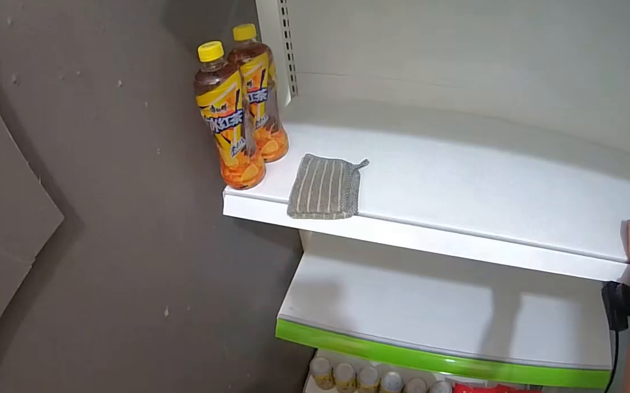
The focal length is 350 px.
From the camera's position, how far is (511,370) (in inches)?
25.61

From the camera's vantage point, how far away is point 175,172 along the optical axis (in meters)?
0.456

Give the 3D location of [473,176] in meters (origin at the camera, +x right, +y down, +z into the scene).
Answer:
(0.233, -0.033, 0.475)

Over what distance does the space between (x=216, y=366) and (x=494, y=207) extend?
581 mm

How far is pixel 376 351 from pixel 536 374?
420 mm

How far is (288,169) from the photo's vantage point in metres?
0.528

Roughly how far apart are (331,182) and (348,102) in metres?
0.256

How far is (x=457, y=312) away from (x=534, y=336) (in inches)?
8.67

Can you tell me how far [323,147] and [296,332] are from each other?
0.478 m

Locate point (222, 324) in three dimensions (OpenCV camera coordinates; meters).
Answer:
(-0.183, 0.244, 0.623)

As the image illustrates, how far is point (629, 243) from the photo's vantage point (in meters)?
0.344

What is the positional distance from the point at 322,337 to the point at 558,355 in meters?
0.611

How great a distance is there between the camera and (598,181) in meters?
0.436

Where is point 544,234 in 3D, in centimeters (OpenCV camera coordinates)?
(31.4, 4.8, 39.9)

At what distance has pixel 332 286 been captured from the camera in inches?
34.16

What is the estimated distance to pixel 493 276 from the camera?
83.8 cm

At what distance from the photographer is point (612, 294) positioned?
1.077 ft

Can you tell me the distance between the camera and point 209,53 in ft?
1.260
